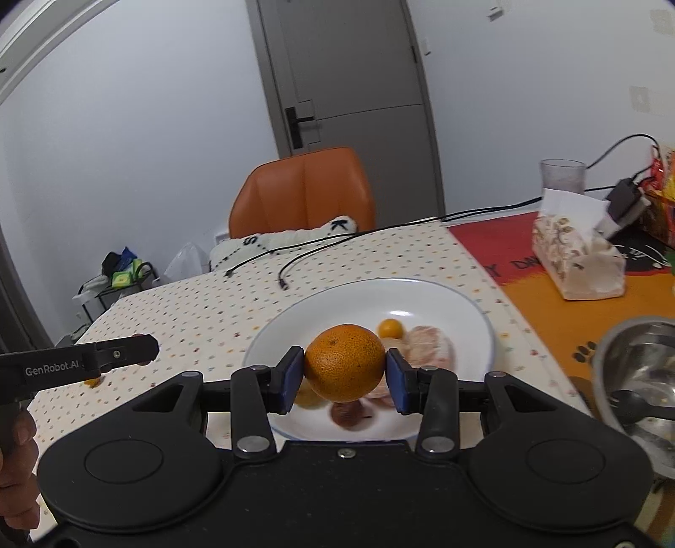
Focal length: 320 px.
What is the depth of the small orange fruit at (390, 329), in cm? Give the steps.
True span: about 2.5 cm
Endpoints: (377, 329), (404, 329)
Span in pixels = 404 - 377 = 27 px
Depth = focal length * true span / span in pixels = 320 * 2.5 / 27 = 29.6 cm
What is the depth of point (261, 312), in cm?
40.9
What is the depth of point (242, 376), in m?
0.089
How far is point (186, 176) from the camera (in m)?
1.600
